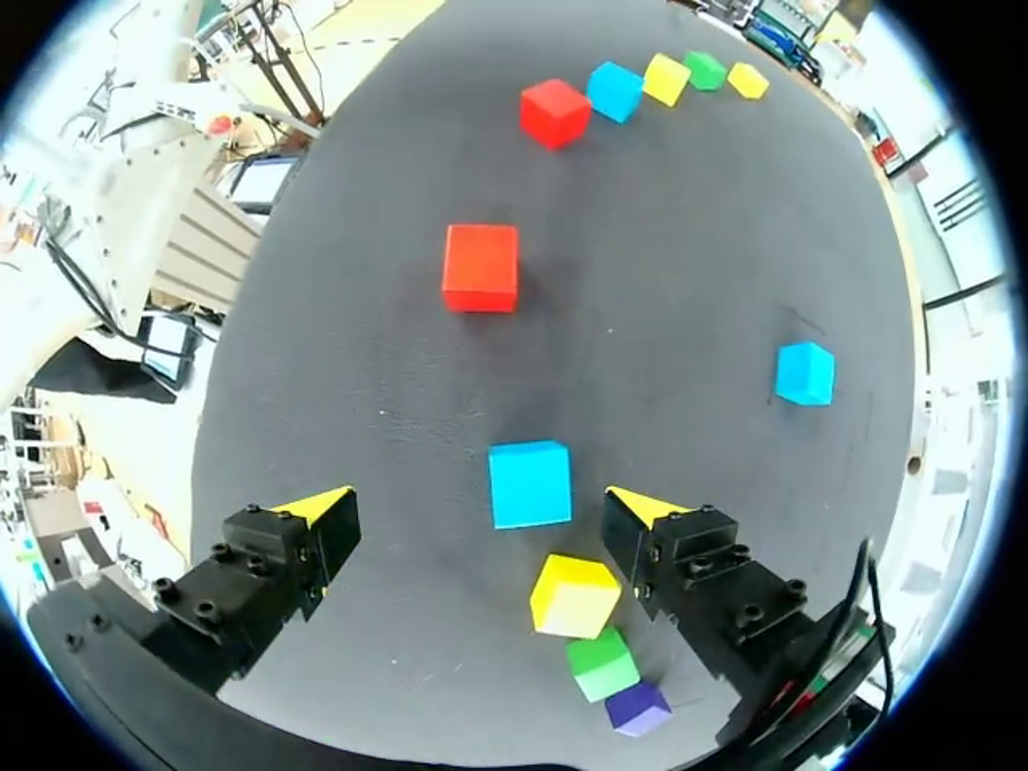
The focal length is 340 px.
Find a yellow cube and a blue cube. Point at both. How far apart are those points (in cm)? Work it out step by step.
Yellow cube: at (575, 593), depth ≈ 11.5 cm
Blue cube: at (530, 474), depth ≈ 12.1 cm
Difference in the image plane ≈ 5.6 cm
Depth difference = 12.1 − 11.5 = 0.6 cm
Straight-line distance = √(difference in the image plane² + depth difference²) = √(5.6² + 0.6²) = 5.6 cm
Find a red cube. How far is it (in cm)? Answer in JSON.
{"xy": [554, 111], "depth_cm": 13.9}
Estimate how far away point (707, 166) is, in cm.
16.6
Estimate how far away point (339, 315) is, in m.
0.159
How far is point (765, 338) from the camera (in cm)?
15.4
